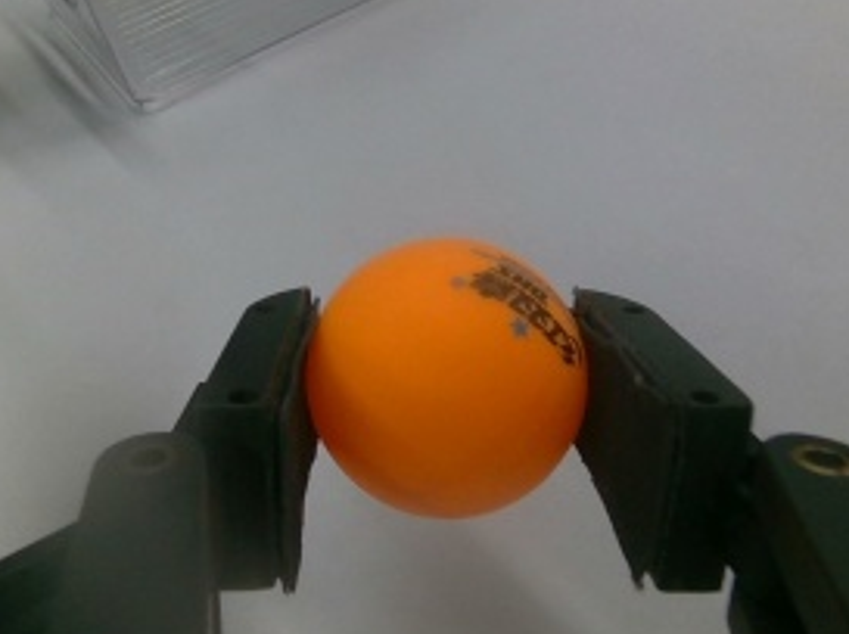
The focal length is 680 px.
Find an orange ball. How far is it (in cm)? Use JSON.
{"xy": [443, 365], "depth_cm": 7.3}
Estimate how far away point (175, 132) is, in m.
0.277
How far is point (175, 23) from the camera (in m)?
0.340
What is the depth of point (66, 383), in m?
0.196
